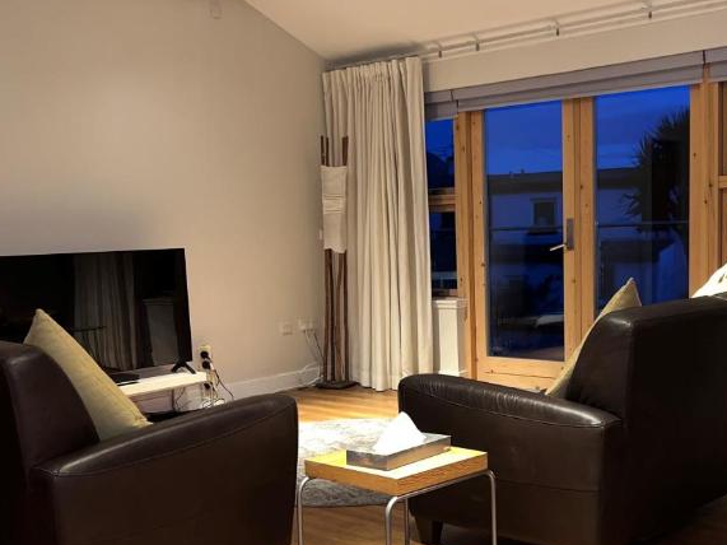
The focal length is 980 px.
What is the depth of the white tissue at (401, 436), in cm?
305.1
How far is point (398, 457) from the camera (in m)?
3.018
